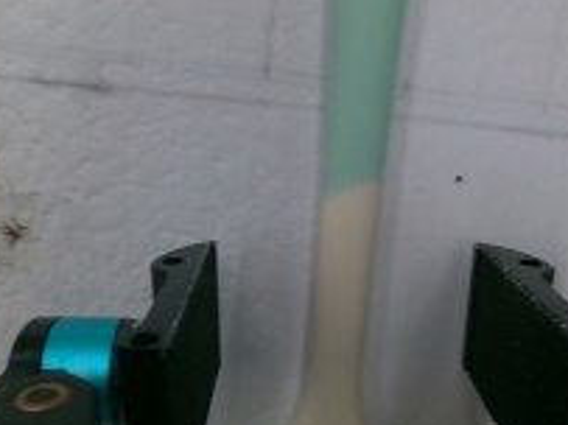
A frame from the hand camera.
Given the spot at pixel (496,381) and the spot at pixel (233,135), the farther one from the lens is the spot at pixel (233,135).
Given the spot at pixel (37,26) and the spot at pixel (561,320), the farther one from the lens is the spot at pixel (37,26).
Given the spot at pixel (379,65) and the spot at pixel (34,356), the farther one from the lens is the spot at pixel (379,65).
